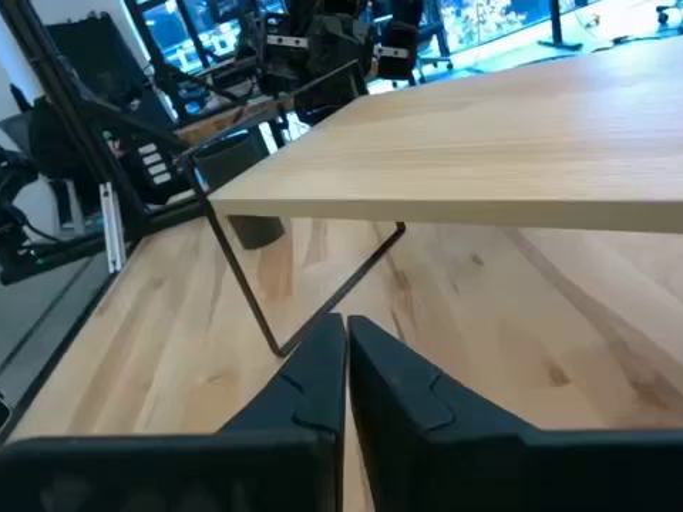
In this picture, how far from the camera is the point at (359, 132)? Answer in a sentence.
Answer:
The distance between the lens and the point at (359, 132) is 327 mm.
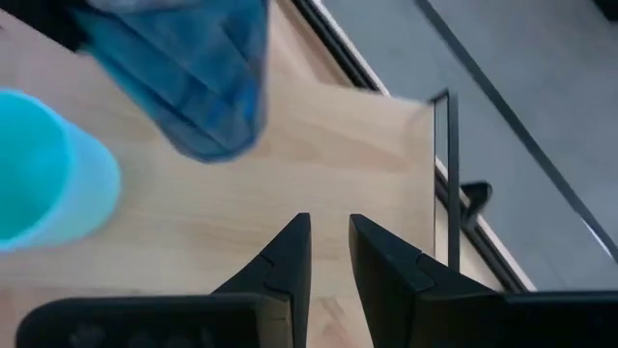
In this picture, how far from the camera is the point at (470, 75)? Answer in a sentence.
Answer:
The distance between the lens and the point at (470, 75) is 1618 mm.
